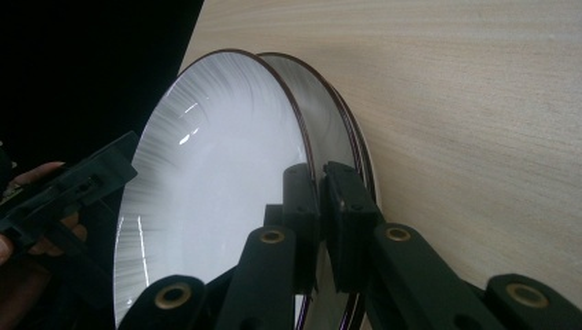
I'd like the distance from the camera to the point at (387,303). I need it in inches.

Approximately 2.5 inches.

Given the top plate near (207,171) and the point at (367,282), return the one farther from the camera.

The top plate near (207,171) is deeper.

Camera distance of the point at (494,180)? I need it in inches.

Roughly 4.0 inches from the viewpoint.

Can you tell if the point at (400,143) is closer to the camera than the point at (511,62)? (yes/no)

no

